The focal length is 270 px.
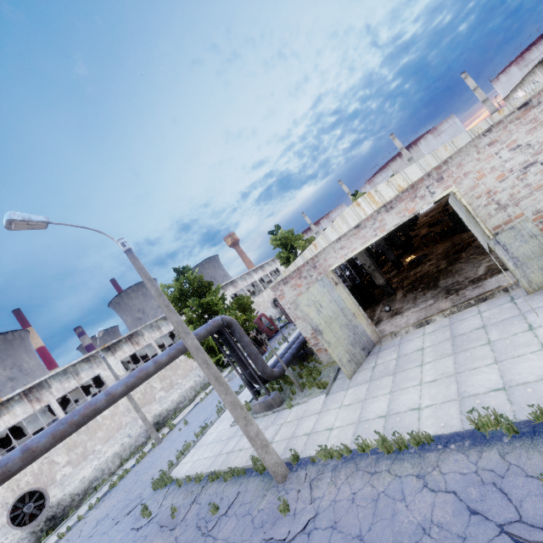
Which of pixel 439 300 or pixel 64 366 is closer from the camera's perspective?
pixel 439 300

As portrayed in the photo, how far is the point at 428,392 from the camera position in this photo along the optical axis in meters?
7.52

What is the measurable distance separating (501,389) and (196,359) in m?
7.83

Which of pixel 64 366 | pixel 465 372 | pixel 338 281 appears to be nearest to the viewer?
pixel 465 372

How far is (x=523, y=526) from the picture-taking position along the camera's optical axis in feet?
12.7

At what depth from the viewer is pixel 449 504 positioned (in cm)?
473

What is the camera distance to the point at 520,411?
538cm

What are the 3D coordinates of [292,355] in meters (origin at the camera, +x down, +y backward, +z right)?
(4.90, -15.76, 1.21)

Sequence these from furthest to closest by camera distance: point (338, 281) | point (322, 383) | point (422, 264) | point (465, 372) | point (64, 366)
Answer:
point (64, 366)
point (422, 264)
point (338, 281)
point (322, 383)
point (465, 372)

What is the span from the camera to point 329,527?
5.81 metres

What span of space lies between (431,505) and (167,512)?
10904 millimetres

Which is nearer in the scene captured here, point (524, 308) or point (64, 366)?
point (524, 308)

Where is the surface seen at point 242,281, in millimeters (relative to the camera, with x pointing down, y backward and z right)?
(1652, -45969, -4956)

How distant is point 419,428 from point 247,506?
5.61m

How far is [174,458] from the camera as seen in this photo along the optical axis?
16.5m

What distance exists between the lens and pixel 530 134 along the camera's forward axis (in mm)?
8219

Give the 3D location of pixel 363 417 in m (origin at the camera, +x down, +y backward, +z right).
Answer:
(4.50, -8.40, 2.85)

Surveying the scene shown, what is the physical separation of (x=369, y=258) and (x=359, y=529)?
14020mm

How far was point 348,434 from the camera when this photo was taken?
8.11 m

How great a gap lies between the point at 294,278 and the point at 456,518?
10.2 m

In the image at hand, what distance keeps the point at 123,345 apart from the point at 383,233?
92.1 feet

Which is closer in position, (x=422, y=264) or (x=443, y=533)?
(x=443, y=533)

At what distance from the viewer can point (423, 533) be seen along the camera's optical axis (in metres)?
4.59
